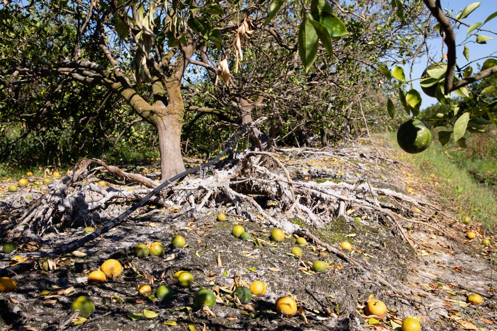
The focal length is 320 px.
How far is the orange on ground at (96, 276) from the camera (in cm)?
222.3
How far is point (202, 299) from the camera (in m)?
2.068
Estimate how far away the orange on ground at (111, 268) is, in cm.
233.8
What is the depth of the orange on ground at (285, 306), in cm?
214.3
